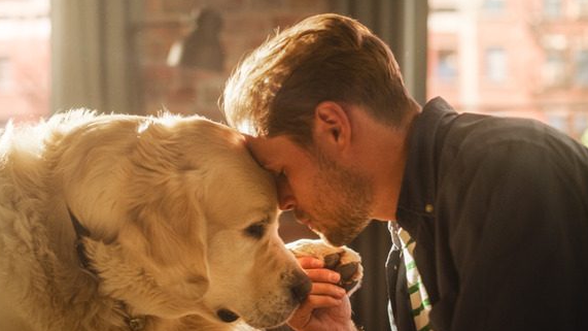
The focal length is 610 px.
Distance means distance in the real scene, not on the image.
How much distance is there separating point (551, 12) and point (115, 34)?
83.7 inches

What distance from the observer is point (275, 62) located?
4.21 ft

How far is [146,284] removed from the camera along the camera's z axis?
3.82ft

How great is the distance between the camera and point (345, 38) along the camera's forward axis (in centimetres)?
124

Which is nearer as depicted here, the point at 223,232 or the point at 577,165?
the point at 577,165

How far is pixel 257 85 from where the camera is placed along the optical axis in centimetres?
131

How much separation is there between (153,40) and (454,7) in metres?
1.48

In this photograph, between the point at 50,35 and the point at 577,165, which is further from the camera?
the point at 50,35

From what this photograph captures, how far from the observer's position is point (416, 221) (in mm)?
1133

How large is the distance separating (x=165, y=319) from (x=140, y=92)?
5.98ft

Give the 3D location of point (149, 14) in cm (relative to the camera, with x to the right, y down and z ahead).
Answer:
(-69, -72, 293)

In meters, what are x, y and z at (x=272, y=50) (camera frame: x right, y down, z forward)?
(-0.05, -0.25, 1.33)

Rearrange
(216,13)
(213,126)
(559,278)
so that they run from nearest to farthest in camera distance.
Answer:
1. (559,278)
2. (213,126)
3. (216,13)

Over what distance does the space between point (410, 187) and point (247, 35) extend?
1933 mm

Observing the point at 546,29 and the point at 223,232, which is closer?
the point at 223,232

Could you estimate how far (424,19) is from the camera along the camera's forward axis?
9.58ft

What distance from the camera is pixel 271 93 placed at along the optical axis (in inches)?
49.7

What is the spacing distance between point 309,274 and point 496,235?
24.7 inches

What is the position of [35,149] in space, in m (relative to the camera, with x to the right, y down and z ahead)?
(-0.51, -0.03, 1.21)

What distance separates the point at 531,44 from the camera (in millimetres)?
3066

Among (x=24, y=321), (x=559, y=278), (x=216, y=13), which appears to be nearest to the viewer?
(x=559, y=278)

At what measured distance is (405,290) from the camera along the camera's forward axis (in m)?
1.34

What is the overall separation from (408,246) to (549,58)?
2.10 m
